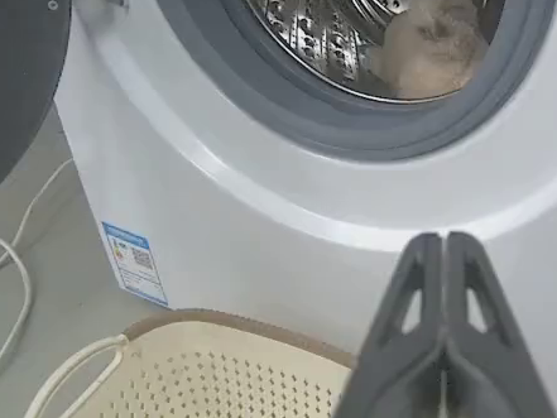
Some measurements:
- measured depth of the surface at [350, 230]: 0.559 meters.
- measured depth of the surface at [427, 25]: 0.570 meters.
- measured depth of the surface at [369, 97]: 0.586 meters.
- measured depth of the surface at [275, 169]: 0.584 meters.
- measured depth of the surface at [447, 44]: 0.562 meters.
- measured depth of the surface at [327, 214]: 0.574 meters.
